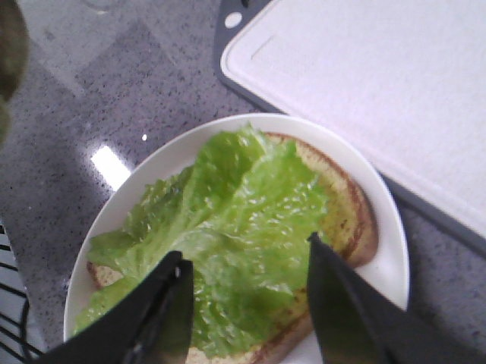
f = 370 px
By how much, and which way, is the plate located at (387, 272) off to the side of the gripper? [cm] Seen from the wrist camera, the plate located at (387, 272) is offset from the fingertips by 6.0 cm to the right.
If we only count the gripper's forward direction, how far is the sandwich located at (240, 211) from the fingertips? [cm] Depth-wise, along the approach, the sandwich located at (240, 211) lies in front of the fingers by 6.5 cm.
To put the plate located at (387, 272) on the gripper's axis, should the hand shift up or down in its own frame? In the gripper's own frame, pointing straight at the plate located at (387, 272) requires the gripper to move down.
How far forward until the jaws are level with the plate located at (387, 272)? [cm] The approach depth from the fingertips to the plate located at (387, 272) is about 3.9 cm.
